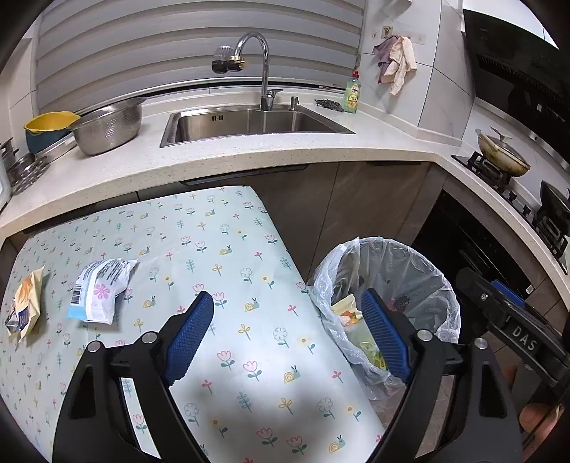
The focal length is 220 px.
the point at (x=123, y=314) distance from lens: 0.215m
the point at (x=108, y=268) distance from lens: 0.223m
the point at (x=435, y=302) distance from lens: 0.313m
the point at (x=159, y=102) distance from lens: 0.687m
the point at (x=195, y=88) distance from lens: 0.755m
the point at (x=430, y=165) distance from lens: 0.753m
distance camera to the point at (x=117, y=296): 0.232m
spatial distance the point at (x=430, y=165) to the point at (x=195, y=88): 1.074m
